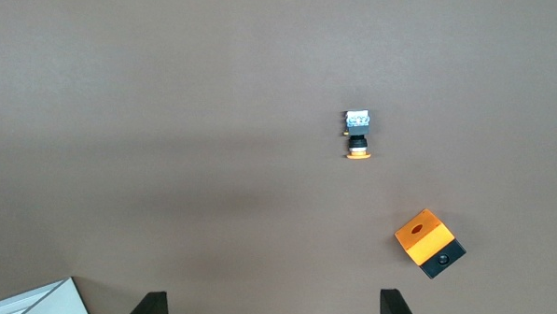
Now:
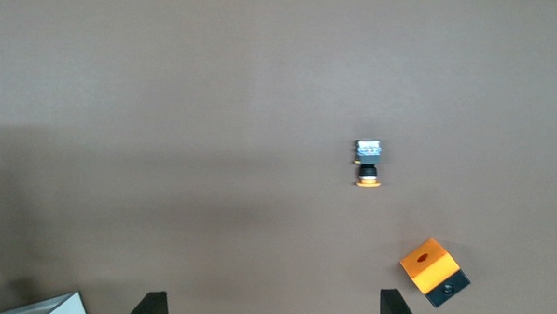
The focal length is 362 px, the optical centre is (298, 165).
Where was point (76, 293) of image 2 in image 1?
[69, 280]
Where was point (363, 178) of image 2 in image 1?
[353, 150]
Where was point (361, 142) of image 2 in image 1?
[349, 113]
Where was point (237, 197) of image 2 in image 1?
[225, 176]
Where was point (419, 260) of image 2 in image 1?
[413, 231]
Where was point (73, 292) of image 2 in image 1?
[66, 278]
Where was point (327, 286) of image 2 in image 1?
[322, 261]
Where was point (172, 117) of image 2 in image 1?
[151, 96]
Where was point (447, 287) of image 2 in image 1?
[442, 257]
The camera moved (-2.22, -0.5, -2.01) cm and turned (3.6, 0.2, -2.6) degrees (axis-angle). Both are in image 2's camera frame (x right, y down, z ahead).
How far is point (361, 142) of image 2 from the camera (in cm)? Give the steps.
Same point in image 1: (349, 113)
Lens distortion: small
Corrected for the turn = (349, 113) rotated by (-3.6, -0.2, 2.6) degrees = (349, 138)
Disparity in x = 349 - 361 = -12 px
Pixels from centre = 349 - 298 = 51 px
Depth = (focal length * move right - pixels from centre * move ahead) / disparity = (362 * (-2.22) - 51 * (-2.01)) / (-12) = (-803.64 - (-102.51)) / (-12) = -701.13 / (-12) = 58.4 cm
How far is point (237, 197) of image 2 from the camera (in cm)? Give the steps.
Same point in image 1: (225, 176)
Lens distortion: small
Corrected for the turn = (225, 176) rotated by (-3.6, -0.2, 2.6) degrees = (222, 195)
Disparity in x = 222 - 237 = -15 px
Pixels from centre = 222 - 298 = -76 px
Depth = (focal length * move right - pixels from centre * move ahead) / disparity = (362 * (-2.22) - (-76) * (-2.01)) / (-15) = (-803.64 - 152.76) / (-15) = -956.4 / (-15) = 63.8 cm
